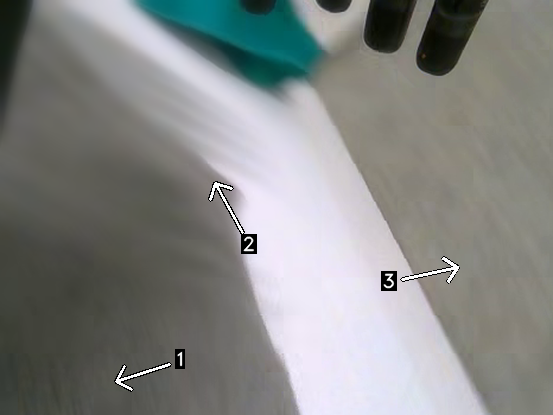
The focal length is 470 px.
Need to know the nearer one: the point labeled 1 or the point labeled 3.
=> point labeled 1
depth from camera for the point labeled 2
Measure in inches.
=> 13.8
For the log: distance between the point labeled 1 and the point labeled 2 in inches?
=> 7.2
